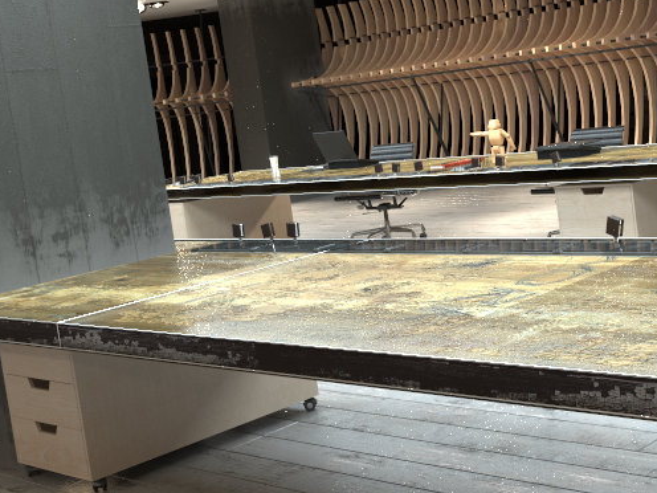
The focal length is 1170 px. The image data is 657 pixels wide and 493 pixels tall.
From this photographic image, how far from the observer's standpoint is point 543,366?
247 cm

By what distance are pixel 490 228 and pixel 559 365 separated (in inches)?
309

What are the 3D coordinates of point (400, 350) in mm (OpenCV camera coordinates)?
(176, 252, 2869)

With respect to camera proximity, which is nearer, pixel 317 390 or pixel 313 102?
pixel 317 390

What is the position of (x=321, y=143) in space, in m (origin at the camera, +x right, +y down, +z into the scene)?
(-0.06, -0.83, 9.51)

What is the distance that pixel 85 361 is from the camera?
4.54 meters

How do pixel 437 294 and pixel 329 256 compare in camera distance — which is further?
pixel 329 256

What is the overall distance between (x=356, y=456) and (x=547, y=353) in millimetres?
2035

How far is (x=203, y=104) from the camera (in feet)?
53.4

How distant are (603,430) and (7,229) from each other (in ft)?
8.35

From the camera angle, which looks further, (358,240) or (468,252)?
(358,240)

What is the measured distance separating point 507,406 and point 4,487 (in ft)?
6.69

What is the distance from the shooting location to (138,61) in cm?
541

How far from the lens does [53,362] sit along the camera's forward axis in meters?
4.61

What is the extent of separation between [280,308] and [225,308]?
23cm

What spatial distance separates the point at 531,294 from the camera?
3.30 metres

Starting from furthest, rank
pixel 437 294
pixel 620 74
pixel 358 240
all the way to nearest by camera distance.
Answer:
pixel 620 74, pixel 358 240, pixel 437 294

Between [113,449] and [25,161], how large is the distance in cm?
129

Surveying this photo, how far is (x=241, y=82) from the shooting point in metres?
15.5

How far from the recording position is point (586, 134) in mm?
8586

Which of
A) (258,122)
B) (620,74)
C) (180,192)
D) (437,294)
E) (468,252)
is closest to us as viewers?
(437,294)

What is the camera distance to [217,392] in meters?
4.93

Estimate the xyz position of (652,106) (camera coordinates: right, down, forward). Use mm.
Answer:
(3500, -1508, 12388)
